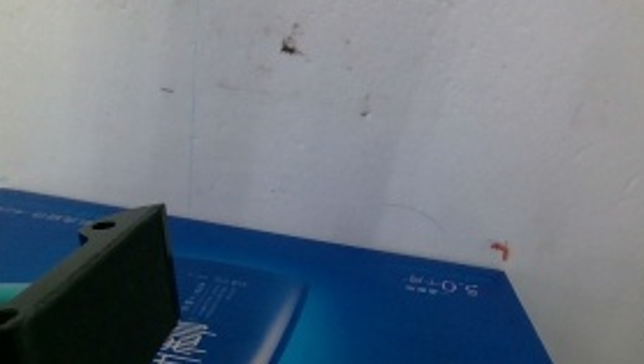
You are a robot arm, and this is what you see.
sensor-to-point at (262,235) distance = 0.240 metres
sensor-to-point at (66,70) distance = 0.234 metres
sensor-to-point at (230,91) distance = 0.230 metres
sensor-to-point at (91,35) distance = 0.229 metres
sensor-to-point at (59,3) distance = 0.227 metres
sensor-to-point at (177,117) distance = 0.235 metres
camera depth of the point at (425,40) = 0.216 metres
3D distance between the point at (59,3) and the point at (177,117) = 0.066 metres
